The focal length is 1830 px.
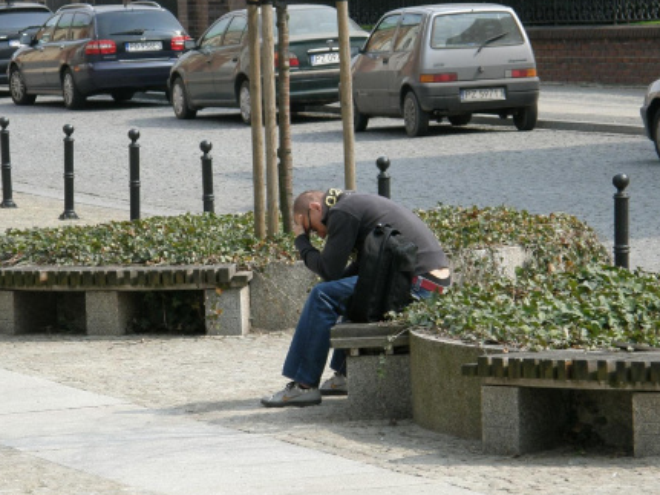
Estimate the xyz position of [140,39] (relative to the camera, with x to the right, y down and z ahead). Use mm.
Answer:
(-3070, -3367, 29529)

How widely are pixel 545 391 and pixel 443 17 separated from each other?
16.1m

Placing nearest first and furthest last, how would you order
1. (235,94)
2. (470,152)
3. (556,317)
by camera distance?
1. (556,317)
2. (470,152)
3. (235,94)

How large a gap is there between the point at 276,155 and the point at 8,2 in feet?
85.2

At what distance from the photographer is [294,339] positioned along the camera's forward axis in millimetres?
8687

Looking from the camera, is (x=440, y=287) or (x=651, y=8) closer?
(x=440, y=287)

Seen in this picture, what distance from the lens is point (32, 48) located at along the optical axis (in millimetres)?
31581

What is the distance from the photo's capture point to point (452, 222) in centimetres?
1098

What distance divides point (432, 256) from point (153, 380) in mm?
1700

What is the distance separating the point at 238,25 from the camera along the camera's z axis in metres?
26.3

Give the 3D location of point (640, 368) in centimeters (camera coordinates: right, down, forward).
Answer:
(119, 46, 698)

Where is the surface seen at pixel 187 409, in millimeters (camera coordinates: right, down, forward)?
(-666, 759, 8560)

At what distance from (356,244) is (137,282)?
7.29 feet

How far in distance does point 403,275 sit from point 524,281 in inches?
25.9

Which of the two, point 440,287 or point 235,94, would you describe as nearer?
point 440,287

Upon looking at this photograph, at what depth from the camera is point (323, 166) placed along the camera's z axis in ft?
65.1

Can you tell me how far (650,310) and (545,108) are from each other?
18046mm

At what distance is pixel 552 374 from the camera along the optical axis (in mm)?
7110

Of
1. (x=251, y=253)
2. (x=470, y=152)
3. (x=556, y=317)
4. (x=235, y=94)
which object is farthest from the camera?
(x=235, y=94)

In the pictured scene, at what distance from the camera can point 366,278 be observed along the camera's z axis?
8.47 metres

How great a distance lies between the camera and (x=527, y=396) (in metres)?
7.26

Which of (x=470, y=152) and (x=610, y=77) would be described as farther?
(x=610, y=77)

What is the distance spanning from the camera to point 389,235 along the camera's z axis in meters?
8.48
